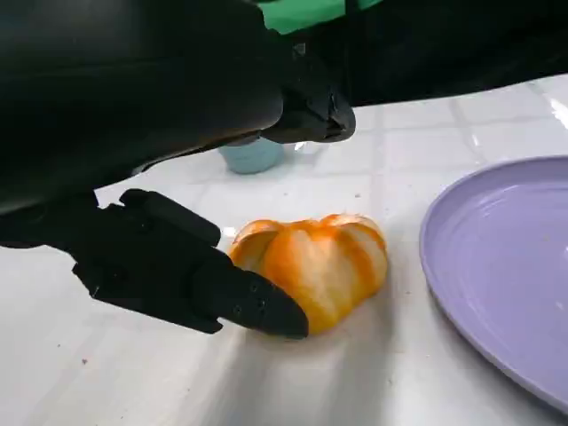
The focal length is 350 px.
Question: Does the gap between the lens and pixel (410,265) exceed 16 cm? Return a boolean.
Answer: true

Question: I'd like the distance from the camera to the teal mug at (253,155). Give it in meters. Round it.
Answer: 0.37 m

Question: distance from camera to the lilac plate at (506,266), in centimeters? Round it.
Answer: 21 cm

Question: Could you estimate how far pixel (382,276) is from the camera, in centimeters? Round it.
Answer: 21 cm

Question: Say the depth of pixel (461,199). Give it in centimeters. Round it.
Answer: 24 cm

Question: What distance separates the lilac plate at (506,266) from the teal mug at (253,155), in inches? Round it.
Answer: 10 in

